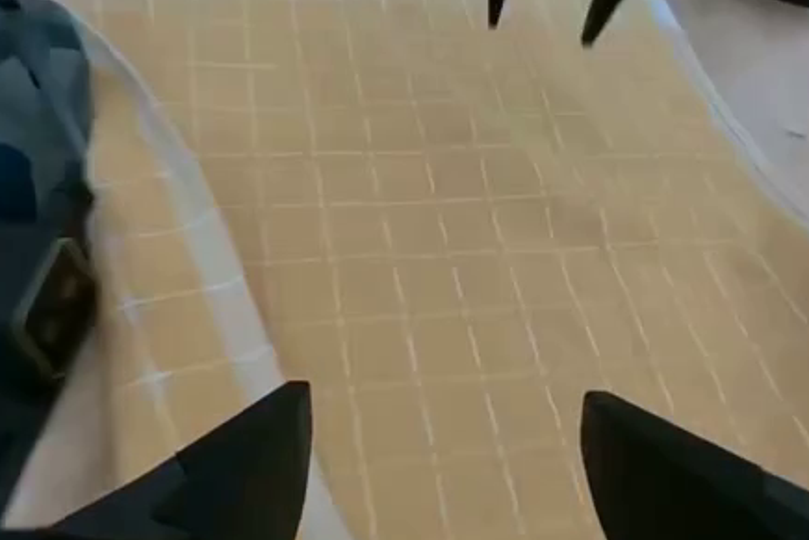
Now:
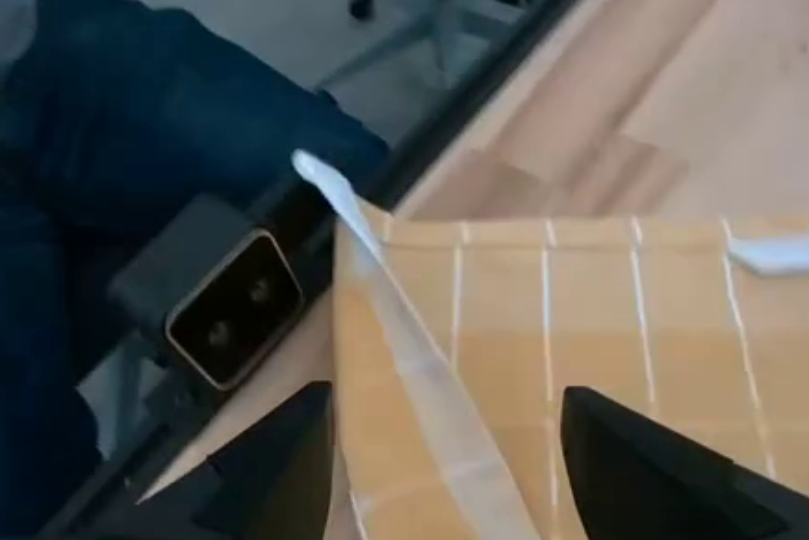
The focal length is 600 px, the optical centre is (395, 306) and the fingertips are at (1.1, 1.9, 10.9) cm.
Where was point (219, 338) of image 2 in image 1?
[50, 335]
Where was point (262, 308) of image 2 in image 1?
[74, 303]
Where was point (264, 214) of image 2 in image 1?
[53, 217]
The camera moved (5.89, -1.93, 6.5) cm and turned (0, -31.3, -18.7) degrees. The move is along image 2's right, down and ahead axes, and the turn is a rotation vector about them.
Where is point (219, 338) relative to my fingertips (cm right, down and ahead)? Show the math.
Same point in image 1: (50, 335)
Lens distortion: small
Without the rotation = (50, 335) rotated by (0, 31.3, 18.7) degrees = (412, 284)
Parallax in x = 412 - 219 = 193 px
Pixels from centre = 412 - 395 = 17 px
Depth = (focal length * move right - pixels from centre * move ahead) / parallax = (600 * 5.89 - 17 * 6.5) / 193 = (3534 - 110.5) / 193 = 3423.5 / 193 = 17.7 cm
Right of the camera = (x - centre x) * depth / focal length = (219 - 395) * 17.7 / 600 = -5.2 cm
Down from the camera = (y - centre y) * depth / focal length = (338 - 306) * 17.7 / 600 = 0.9 cm
From the fingertips = (right, down, depth) - fingertips = (-5.2, 0.9, 17.7) - (1.1, 1.9, 10.9) = (-6.3, -1.0, 6.8) cm
Between the fingers? no
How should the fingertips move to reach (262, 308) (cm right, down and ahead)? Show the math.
Same point in image 1: (74, 303)
Lens distortion: small
Without the rotation = (74, 303) rotated by (0, 31.3, 18.7) degrees = (438, 263)
Parallax in x = 438 - 262 = 176 px
Pixels from centre = 438 - 395 = 43 px
Depth = (focal length * move right - pixels from centre * move ahead) / parallax = (600 * 5.89 - 43 * 6.5) / 176 = (3534 - 279.5) / 176 = 3254.5 / 176 = 18.5 cm
Right of the camera = (x - centre x) * depth / focal length = (262 - 395) * 18.5 / 600 = -4.1 cm
Down from the camera = (y - centre y) * depth / focal length = (308 - 306) * 18.5 / 600 = 0.1 cm
From the fingertips = (right, down, depth) - fingertips = (-4.1, 0.1, 18.5) - (1.1, 1.9, 10.9) = (-5.2, -1.8, 7.6) cm
Between the fingers? no
